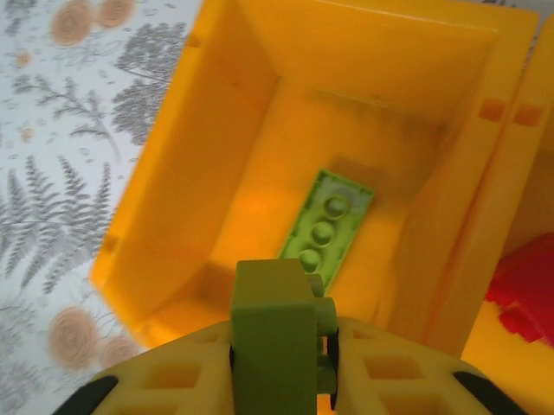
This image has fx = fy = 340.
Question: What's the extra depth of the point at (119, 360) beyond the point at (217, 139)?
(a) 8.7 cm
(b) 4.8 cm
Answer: b

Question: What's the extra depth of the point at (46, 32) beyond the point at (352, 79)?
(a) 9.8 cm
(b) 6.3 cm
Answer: a

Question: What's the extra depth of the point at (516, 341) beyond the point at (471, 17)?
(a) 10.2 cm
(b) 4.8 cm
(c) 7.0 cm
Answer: b

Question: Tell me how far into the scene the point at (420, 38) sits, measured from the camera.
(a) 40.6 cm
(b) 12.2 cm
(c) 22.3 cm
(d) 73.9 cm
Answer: b

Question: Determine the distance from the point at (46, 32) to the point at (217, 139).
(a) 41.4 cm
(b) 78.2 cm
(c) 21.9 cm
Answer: c

